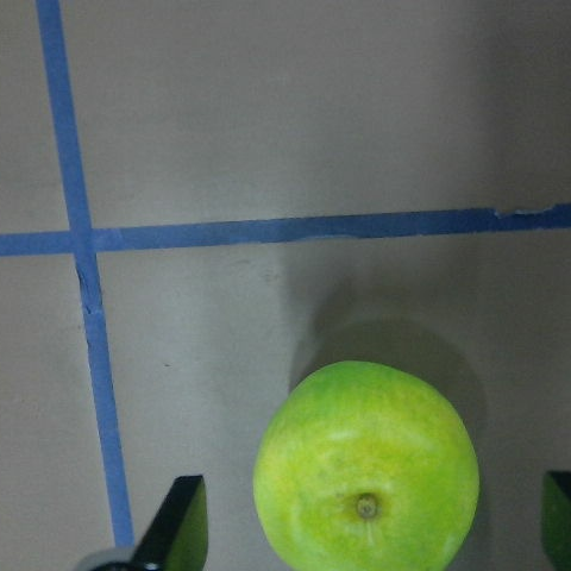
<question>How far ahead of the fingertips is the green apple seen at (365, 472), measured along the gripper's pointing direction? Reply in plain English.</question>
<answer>The green apple seen at (365, 472) is 2.0 cm ahead.</answer>
